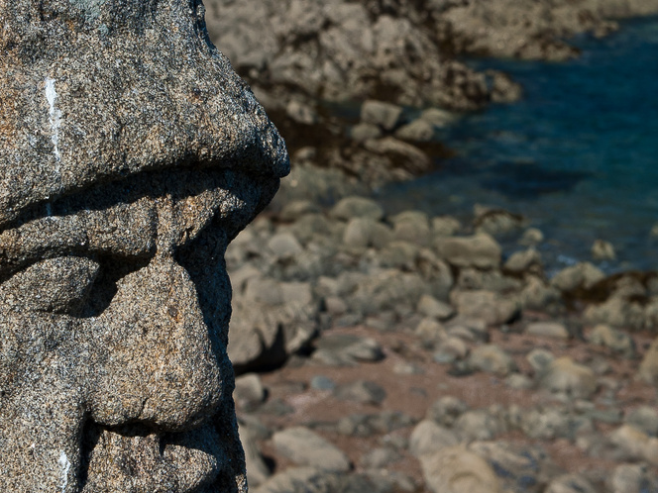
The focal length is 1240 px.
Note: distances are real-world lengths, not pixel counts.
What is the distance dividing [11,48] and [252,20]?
2922 centimetres

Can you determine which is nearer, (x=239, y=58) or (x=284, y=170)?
(x=284, y=170)

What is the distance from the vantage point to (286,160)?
5061mm

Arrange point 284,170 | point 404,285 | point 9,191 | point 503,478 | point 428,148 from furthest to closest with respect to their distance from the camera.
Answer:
point 428,148, point 404,285, point 503,478, point 284,170, point 9,191

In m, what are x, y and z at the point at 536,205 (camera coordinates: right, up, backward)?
(4.33, 0.85, -25.98)

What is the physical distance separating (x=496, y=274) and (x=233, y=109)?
1764 cm

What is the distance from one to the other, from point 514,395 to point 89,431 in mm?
13015

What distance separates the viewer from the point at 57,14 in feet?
14.1

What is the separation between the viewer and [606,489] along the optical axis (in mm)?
14610

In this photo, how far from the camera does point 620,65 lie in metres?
35.7

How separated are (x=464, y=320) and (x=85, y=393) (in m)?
15.3

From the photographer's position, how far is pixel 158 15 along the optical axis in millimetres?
4541

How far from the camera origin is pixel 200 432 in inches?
192

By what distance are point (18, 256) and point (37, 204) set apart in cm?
20

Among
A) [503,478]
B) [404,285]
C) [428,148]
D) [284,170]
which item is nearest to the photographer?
[284,170]

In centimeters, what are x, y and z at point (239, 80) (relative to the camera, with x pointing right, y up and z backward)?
(-35, 64, -485)

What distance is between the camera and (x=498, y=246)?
23356 mm

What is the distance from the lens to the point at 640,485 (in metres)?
14.6

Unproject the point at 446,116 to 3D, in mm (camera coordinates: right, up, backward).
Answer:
(2872, 3175, -30615)

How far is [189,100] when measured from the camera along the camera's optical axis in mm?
4437

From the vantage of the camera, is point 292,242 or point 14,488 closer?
point 14,488

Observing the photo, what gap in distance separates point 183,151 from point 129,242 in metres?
0.38

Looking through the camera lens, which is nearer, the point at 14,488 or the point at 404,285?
the point at 14,488
